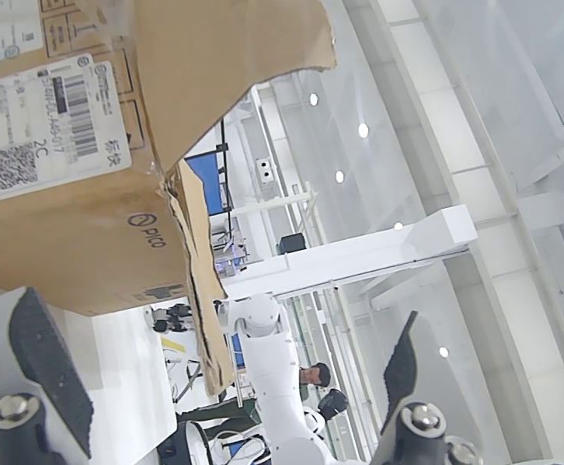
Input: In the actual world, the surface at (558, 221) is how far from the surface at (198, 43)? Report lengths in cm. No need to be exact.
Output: My estimate is 575cm.
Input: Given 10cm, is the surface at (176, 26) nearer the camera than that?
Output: No.
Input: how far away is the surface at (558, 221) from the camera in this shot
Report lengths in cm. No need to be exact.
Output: Maybe 488cm.
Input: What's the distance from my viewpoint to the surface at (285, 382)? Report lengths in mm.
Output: Depth: 696mm.
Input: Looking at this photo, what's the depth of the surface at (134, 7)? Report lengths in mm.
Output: Maybe 235mm.
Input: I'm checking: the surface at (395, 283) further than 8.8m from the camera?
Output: No.
